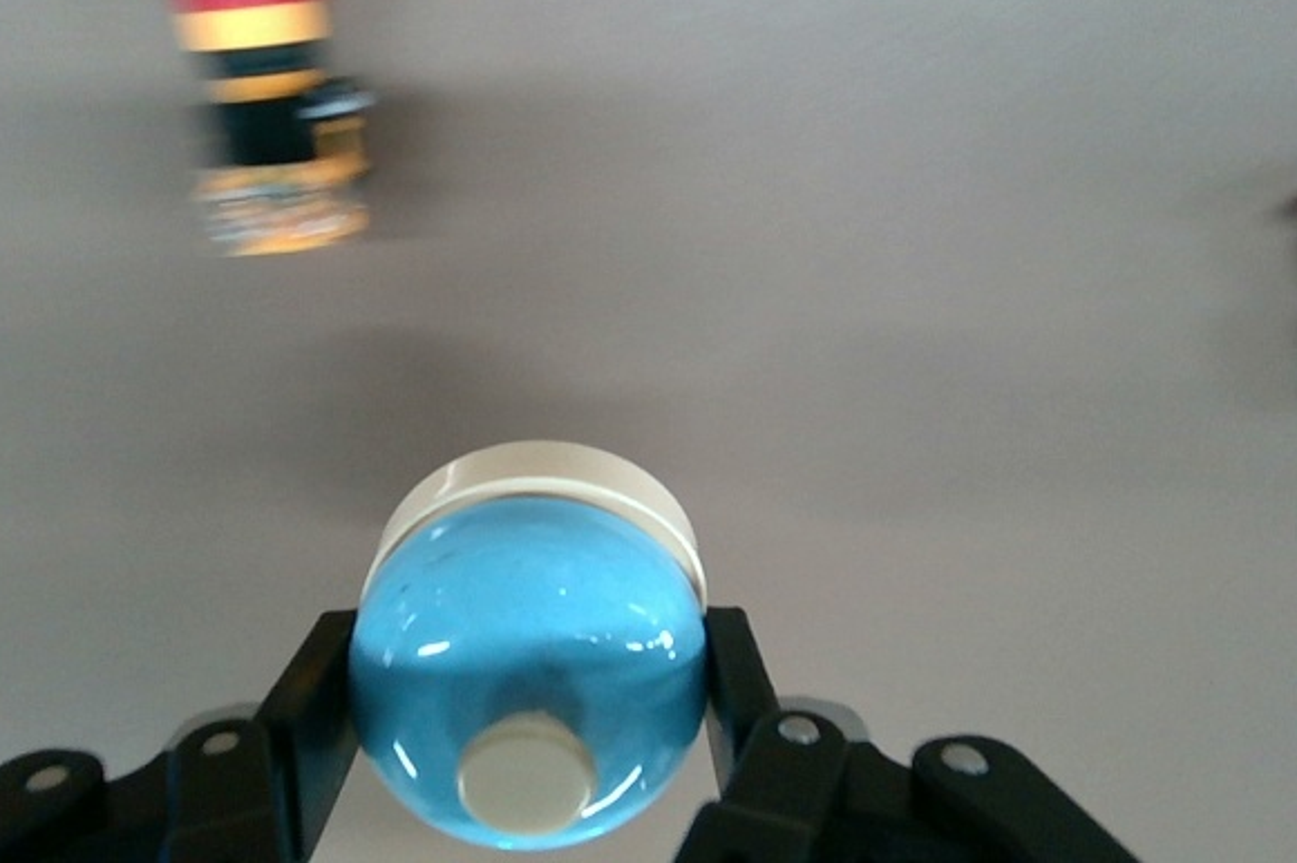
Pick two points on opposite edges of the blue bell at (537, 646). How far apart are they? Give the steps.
Actual size: about 5.5 cm
Edges: (352, 646), (705, 646)
Size in the image = 705 - 352 = 353 px
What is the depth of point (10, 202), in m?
0.25
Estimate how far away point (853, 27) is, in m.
0.24
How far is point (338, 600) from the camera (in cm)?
29.7
